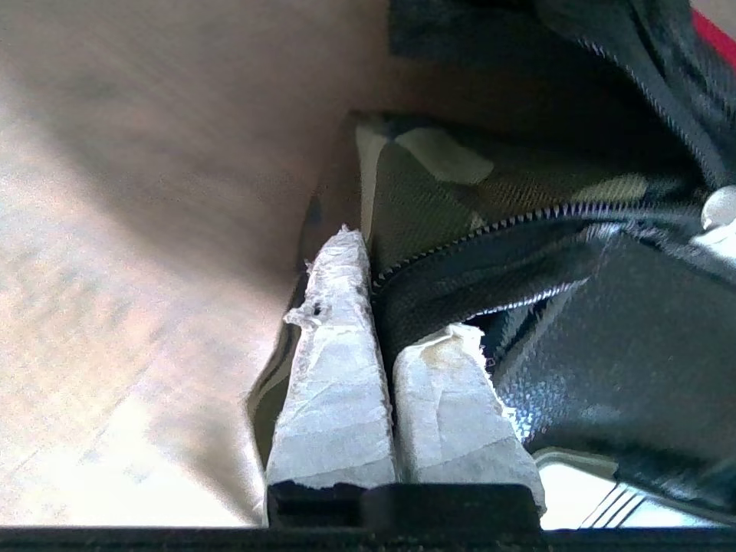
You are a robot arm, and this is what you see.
Prompt: checking depth order, the spot at column 131, row 111 or the spot at column 165, row 347 nearer the camera?
Response: The spot at column 131, row 111

Prompt: Which one is closer to the lens, the spot at column 11, row 351 or the spot at column 28, row 59, in this image?
Response: The spot at column 28, row 59

Prompt: Which has more distance from the camera: the spot at column 114, row 398 or the spot at column 84, row 219?
Response: The spot at column 114, row 398

Prompt: For this image, is the spot at column 22, row 100 less than 100 mm away from the camera? (yes/no)
Response: No

